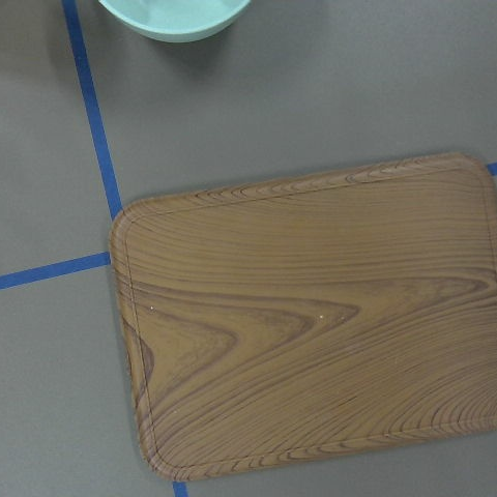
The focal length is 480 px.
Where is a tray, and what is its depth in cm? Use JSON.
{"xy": [318, 316], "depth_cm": 37.4}
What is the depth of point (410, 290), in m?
0.376
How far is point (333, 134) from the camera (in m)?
0.380
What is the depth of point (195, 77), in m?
0.378
